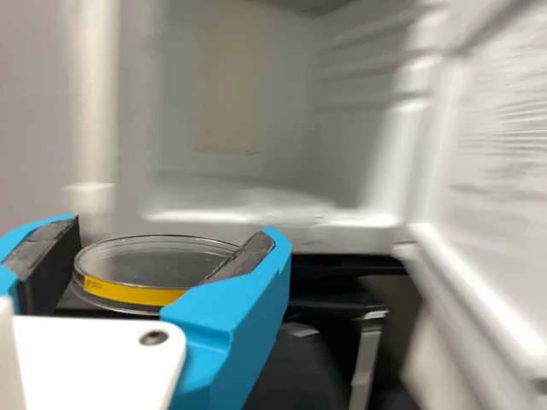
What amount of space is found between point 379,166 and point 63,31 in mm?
339

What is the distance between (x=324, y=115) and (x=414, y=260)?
28.4cm

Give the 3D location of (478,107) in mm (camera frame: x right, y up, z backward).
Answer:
(150, 70, -282)

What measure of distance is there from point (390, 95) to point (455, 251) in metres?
0.222

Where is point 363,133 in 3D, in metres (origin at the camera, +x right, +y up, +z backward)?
(0.115, 0.089, -0.489)

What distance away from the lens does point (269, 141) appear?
0.619m

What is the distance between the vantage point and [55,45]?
1.002 feet

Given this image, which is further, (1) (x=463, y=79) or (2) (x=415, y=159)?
(2) (x=415, y=159)

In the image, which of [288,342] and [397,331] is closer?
[288,342]

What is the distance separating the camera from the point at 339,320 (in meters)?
0.369

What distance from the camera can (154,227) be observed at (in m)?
0.326

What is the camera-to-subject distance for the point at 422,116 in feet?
1.296

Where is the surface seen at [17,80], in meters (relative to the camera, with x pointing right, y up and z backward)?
(-0.199, 0.096, -0.301)

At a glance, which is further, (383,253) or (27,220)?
(383,253)

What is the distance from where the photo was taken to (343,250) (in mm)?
394

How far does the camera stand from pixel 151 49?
0.310 metres

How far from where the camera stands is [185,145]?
58.3cm

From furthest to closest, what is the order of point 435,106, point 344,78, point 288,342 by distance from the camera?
point 344,78 > point 435,106 > point 288,342

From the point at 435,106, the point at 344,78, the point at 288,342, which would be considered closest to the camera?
the point at 288,342

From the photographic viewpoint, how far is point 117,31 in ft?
0.962

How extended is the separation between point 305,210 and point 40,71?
26.5 centimetres

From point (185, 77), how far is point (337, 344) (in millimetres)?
416

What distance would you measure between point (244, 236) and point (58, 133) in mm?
177
